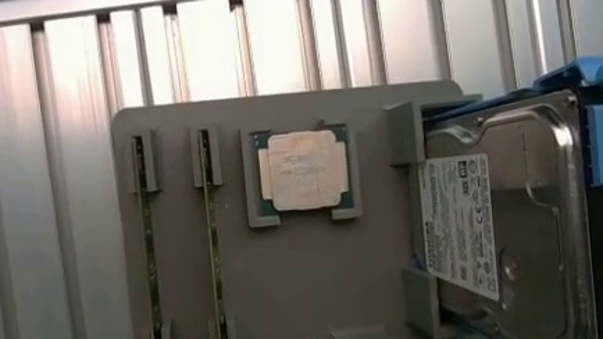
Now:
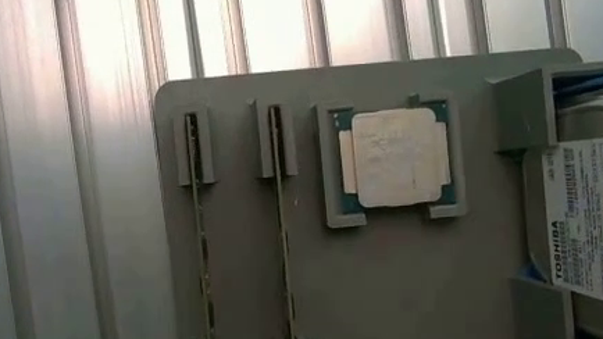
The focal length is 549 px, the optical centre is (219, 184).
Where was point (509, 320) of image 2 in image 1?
[400, 301]
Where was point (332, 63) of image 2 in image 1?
[257, 92]
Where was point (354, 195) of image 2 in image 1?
[270, 200]
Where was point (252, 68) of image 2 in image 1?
[191, 97]
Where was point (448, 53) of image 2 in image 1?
[352, 82]
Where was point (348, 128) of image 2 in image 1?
[265, 147]
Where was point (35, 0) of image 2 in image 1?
[16, 42]
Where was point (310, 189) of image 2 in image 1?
[237, 196]
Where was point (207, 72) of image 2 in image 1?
[156, 100]
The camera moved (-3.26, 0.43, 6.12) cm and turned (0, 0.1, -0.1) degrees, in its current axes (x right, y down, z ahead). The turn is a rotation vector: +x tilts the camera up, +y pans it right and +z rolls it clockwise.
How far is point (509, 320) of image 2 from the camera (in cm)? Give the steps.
Match in image 1: (400, 301)
Lens distortion: small
With the camera's turn undone = (400, 301) rotated by (0, -0.1, 0.1) degrees = (399, 301)
Disparity in x = 399 - 509 = -110 px
Pixels from centre = 399 - 219 = 180 px
Depth = (focal length * move right - pixels from centre * move ahead) / disparity = (549 * (-3.26) - 180 * 6.12) / (-110) = (-1789.74 - 1101.6) / (-110) = -2891.34 / (-110) = 26.3 cm
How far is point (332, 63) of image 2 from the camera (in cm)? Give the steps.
Match in image 1: (257, 92)
Lens distortion: small
With the camera's turn undone = (257, 92) rotated by (0, -0.1, 0.1) degrees = (256, 92)
Disparity in x = 256 - 332 = -76 px
Pixels from centre = 256 - 219 = 37 px
Depth = (focal length * move right - pixels from centre * move ahead) / disparity = (549 * (-3.26) - 37 * 6.12) / (-76) = (-1789.74 - 226.44) / (-76) = -2016.18 / (-76) = 26.5 cm
